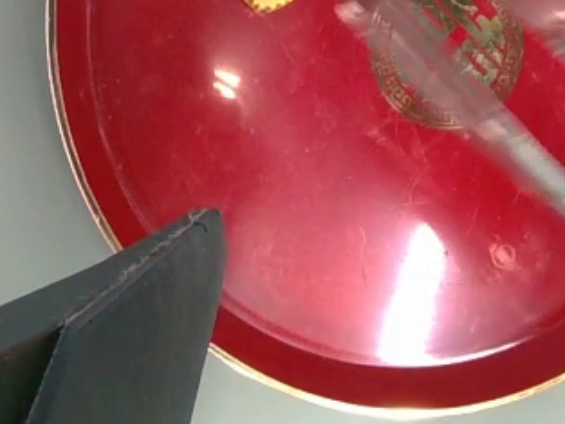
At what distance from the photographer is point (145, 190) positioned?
280mm

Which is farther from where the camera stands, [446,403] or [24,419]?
[446,403]

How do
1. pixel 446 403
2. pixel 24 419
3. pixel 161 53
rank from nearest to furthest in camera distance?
pixel 24 419 < pixel 161 53 < pixel 446 403

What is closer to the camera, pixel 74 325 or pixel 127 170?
pixel 74 325

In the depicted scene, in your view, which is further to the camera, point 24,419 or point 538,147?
point 538,147

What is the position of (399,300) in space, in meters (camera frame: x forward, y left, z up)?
(0.304, -0.051, -0.038)

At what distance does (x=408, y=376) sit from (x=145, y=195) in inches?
5.21

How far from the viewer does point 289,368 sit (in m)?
0.288

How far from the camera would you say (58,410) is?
0.298ft

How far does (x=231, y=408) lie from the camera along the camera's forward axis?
307mm

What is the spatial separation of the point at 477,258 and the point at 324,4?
12.8 centimetres

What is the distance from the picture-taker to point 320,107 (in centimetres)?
28.3

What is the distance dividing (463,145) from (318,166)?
0.208 ft

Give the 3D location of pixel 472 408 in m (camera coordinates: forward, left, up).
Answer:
(0.293, -0.079, -0.082)

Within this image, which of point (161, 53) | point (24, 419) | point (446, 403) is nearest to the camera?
point (24, 419)

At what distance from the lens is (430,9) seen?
281 millimetres

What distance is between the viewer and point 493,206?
0.992ft

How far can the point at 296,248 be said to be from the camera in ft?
0.963

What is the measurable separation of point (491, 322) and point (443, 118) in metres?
0.096

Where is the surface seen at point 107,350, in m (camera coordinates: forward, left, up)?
(0.102, 0.023, -0.018)

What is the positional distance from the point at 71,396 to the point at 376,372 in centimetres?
22.5

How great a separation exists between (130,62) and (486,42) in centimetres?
14.4

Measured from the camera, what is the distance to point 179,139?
0.278 metres
